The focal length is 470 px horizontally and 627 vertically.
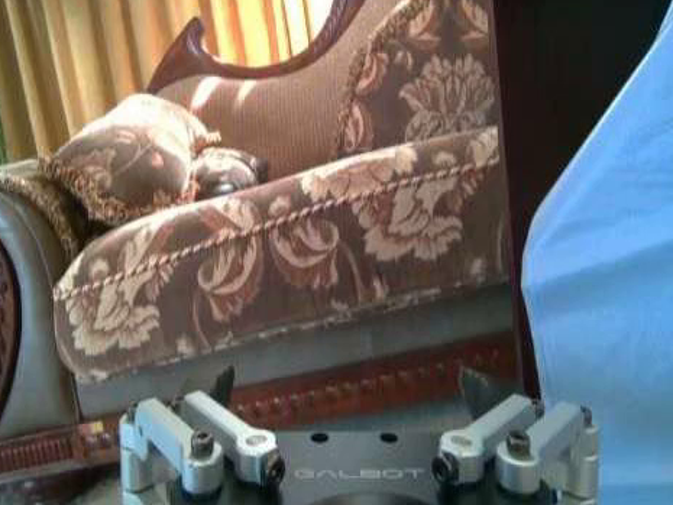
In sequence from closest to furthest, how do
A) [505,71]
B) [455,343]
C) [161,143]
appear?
1. [505,71]
2. [455,343]
3. [161,143]

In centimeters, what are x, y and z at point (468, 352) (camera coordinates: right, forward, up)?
(27.9, 102.0, -15.8)

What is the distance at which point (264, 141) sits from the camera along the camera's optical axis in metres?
1.716

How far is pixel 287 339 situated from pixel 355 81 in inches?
29.38

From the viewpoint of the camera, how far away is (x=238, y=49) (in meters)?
2.406

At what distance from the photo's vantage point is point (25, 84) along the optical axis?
2.443 metres

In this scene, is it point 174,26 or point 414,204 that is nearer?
point 414,204

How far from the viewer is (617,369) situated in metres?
0.204

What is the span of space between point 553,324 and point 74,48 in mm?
2788

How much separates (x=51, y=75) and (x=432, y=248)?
2.409 meters

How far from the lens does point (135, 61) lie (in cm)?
243.6

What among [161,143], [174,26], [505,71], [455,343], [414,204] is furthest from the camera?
[174,26]

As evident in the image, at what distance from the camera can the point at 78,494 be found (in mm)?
1137

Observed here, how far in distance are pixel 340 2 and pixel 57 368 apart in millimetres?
1368

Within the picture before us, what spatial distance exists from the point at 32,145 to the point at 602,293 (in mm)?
2941

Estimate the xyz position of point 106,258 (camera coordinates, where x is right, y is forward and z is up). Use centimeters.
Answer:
(-47.2, 94.6, -0.9)

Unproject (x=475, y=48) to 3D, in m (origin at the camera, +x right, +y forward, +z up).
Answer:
(0.432, 1.464, 0.478)

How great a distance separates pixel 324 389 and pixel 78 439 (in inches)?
22.23

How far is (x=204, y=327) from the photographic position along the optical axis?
0.924 m

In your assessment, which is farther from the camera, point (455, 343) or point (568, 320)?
point (455, 343)

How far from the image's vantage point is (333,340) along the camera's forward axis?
1018 mm

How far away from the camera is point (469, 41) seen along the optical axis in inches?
57.77

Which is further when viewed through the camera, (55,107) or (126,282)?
(55,107)
